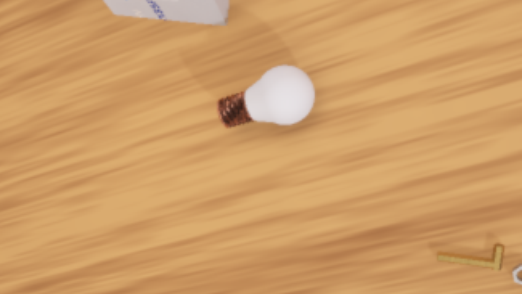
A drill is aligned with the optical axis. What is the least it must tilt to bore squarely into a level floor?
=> 21 deg
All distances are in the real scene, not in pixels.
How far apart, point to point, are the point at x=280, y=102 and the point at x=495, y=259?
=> 138 millimetres
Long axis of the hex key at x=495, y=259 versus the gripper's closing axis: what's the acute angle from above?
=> 2 deg
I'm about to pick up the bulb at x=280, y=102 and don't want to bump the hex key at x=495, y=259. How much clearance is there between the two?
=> 101 millimetres
